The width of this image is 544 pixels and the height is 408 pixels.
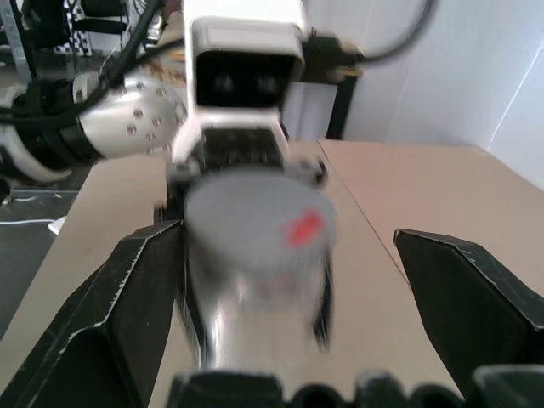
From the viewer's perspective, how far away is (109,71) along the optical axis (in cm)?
19.0

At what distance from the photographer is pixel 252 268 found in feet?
0.286

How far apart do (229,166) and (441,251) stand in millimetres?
93

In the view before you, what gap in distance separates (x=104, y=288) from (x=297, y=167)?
112mm

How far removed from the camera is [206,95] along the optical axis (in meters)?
0.144

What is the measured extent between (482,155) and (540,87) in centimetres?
18.5

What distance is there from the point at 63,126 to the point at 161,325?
0.637 ft

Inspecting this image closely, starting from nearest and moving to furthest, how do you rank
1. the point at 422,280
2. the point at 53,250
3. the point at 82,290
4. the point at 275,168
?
the point at 82,290 < the point at 422,280 < the point at 275,168 < the point at 53,250

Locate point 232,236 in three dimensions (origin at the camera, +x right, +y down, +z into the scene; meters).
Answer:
(-0.010, 0.009, 0.093)

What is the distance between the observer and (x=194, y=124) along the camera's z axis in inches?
6.39

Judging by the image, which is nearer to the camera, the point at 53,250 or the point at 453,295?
the point at 453,295

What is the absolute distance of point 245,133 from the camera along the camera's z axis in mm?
160

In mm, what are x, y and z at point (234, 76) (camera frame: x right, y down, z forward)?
(-13, -52, 134)

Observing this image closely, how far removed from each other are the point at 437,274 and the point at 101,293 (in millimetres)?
75

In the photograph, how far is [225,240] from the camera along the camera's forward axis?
0.299ft

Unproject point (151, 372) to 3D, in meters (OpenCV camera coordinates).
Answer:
(-0.025, 0.036, 0.070)

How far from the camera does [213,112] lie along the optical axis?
0.155 metres

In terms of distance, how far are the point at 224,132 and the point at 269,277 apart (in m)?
0.090

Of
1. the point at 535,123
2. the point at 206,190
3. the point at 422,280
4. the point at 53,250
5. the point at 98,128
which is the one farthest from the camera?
the point at 535,123

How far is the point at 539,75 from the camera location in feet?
2.007

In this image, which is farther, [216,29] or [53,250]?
[53,250]

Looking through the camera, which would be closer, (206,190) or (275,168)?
(206,190)

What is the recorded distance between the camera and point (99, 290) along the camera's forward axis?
2.43 inches
